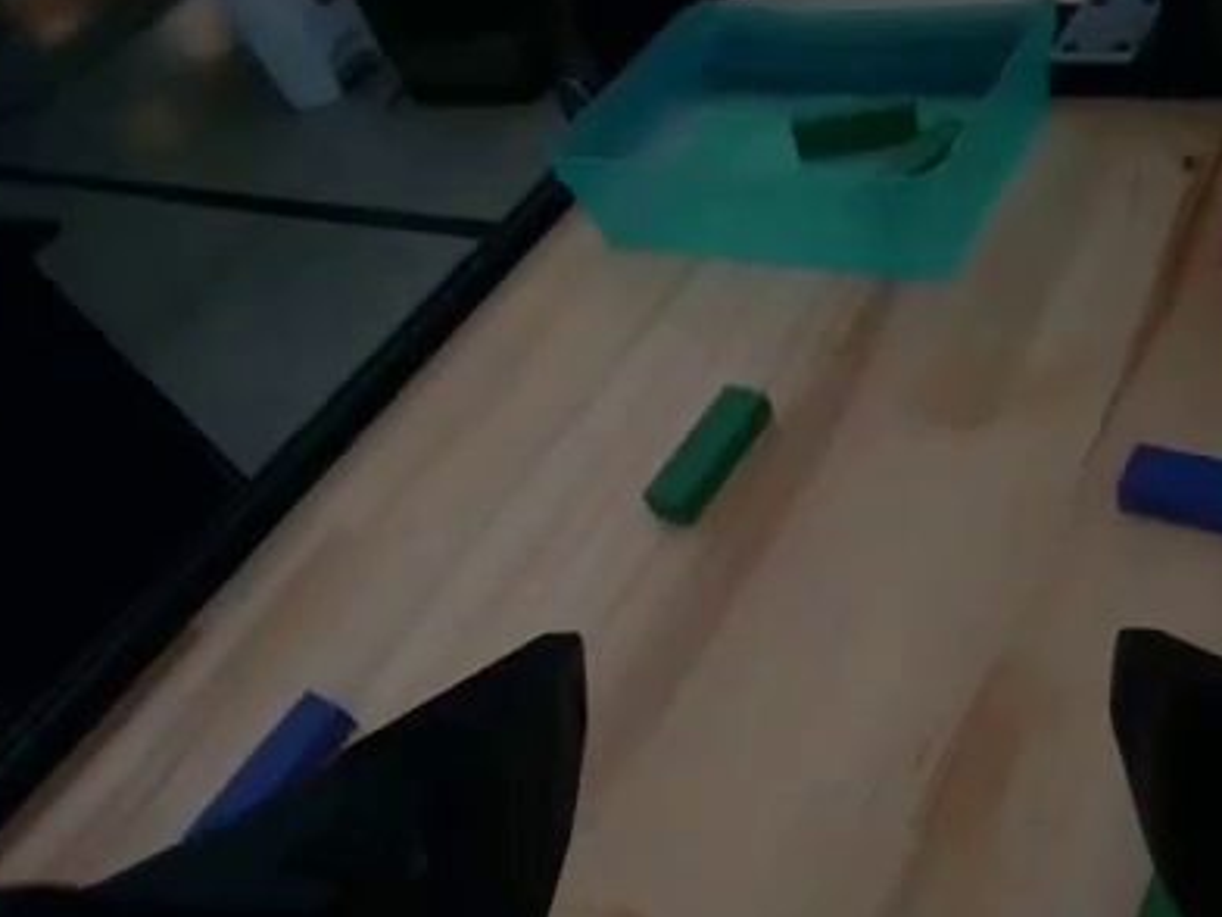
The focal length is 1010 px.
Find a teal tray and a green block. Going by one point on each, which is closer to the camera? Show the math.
Teal tray: pixel (693, 182), depth ~ 55.7 cm
Green block: pixel (678, 494), depth ~ 45.9 cm
Comparison: 45.9 < 55.7
Answer: green block
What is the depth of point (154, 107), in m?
3.620
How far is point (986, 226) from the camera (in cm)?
54.9
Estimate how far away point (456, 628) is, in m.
0.464
